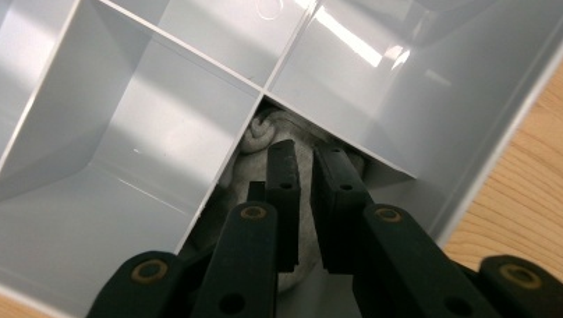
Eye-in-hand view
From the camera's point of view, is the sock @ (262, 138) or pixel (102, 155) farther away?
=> Pixel (102, 155)
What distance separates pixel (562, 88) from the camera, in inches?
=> Roughly 6.3 in
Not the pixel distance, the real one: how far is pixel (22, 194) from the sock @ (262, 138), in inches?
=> Roughly 3.6 in
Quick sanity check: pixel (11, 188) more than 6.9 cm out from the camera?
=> Yep
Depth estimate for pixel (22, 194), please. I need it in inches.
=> Roughly 4.3 in
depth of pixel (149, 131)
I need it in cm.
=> Roughly 14.8 cm
